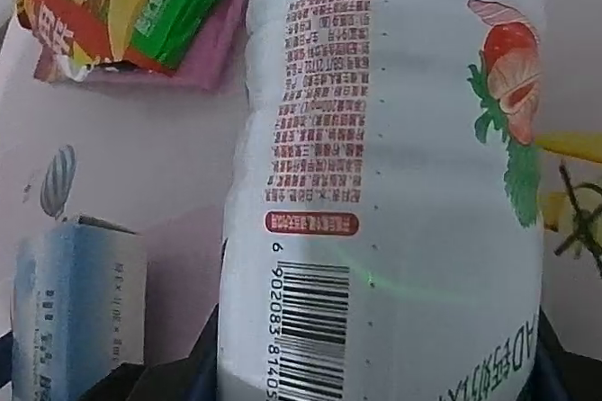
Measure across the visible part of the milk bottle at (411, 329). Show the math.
Physical size ≈ 5.7 cm
Endpoints: (219, 316), (537, 338)
Size in pixels = sqrt((537 - 219)^2 + (338 - 316)^2) = 319 px
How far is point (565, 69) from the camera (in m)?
0.143
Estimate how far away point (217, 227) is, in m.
0.195
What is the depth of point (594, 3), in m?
0.144
